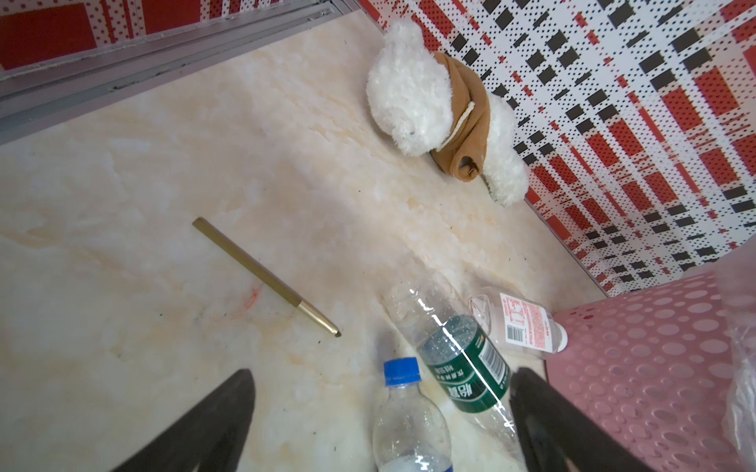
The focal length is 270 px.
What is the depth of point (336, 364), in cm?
22.5
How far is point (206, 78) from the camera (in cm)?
25.1
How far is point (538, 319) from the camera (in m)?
0.328
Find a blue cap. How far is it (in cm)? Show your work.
Position in the image: (400, 369)
Edges: (384, 374), (418, 368)
Span in the image = sqrt((418 - 384)^2 + (374 - 368)^2) = 35 px
Actual span: about 2.9 cm
Depth = focal length * actual span / span in the image = 270 * 2.9 / 35 = 22.4 cm
